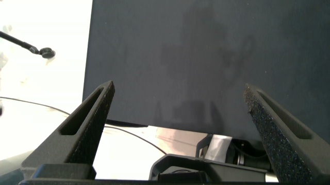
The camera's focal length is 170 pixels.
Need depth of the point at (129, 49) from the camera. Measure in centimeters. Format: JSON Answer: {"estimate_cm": 35.2}
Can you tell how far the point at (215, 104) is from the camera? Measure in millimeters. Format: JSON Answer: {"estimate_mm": 323}
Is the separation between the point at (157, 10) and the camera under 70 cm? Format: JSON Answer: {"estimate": true}
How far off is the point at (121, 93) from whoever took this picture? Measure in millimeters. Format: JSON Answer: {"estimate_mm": 355}
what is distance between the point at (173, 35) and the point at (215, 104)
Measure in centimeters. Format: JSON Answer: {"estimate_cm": 16.1}
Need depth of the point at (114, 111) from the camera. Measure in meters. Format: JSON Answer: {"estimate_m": 0.358}
